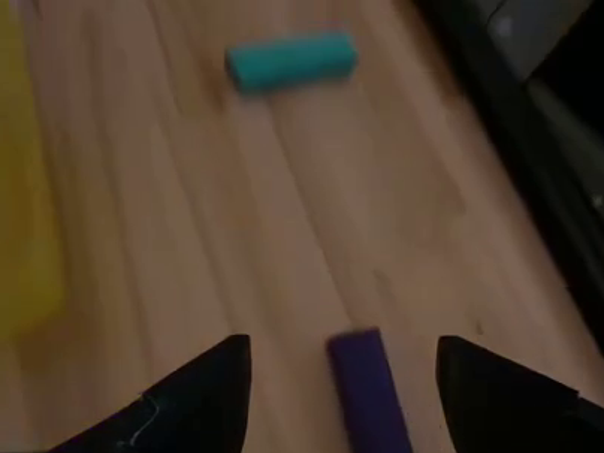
Check whether the width of the cyan block located at x=290, y=60 is under 5 cm. -> yes
How far is the purple block located at x=374, y=422 from me, looking through this camera in centimeters? Just the number. -> 20.8
How much length does the cyan block located at x=290, y=60 have in centimeters? Just the number. -> 7.8
